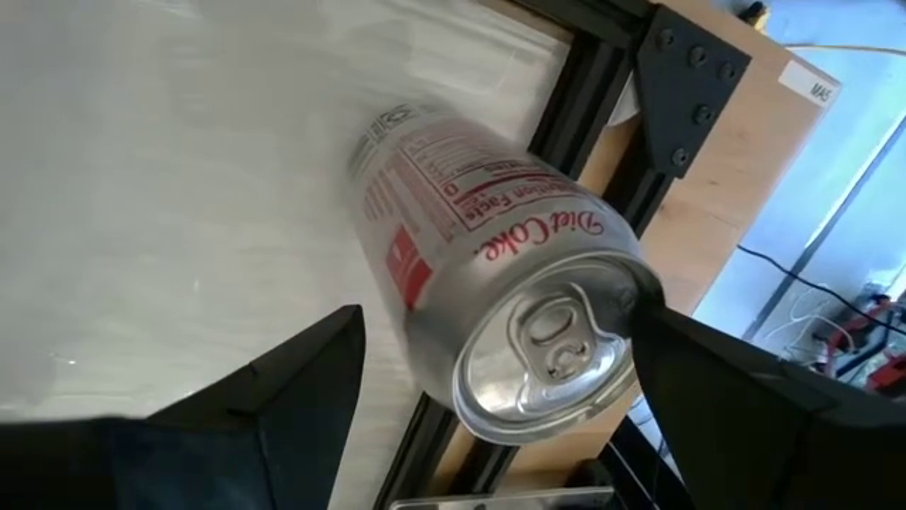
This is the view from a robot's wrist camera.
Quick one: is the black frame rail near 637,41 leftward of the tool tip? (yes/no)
no
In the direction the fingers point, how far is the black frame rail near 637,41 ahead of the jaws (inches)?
Around 4.3 in to go.
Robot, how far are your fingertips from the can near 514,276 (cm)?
It measures 2.1 cm.
